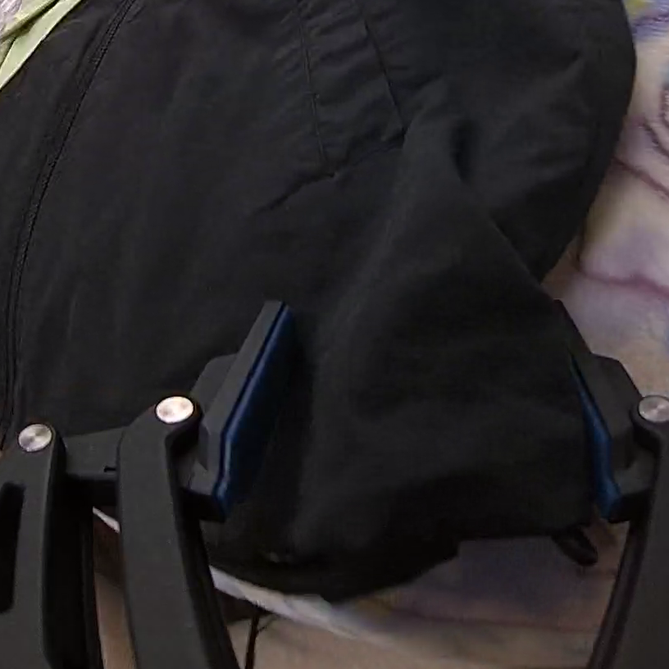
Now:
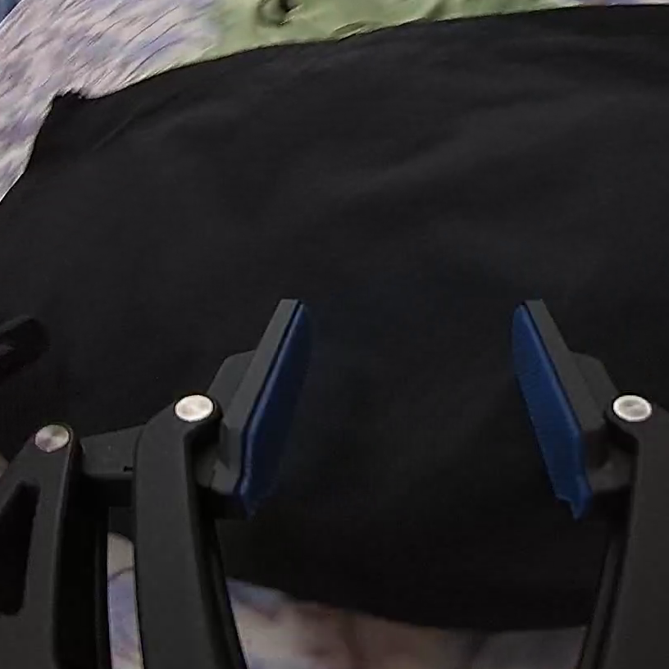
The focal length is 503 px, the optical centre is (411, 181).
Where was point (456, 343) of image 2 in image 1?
out of view
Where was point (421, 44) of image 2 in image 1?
out of view
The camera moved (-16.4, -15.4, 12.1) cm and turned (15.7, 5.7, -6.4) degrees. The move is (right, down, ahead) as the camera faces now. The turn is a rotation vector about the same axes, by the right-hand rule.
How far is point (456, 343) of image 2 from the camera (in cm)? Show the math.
Match in image 1: out of view, so can't triangulate
Depth ~ 17.4 cm
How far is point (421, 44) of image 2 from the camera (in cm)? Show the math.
Match in image 1: out of view, so can't triangulate
Depth ~ 27.5 cm
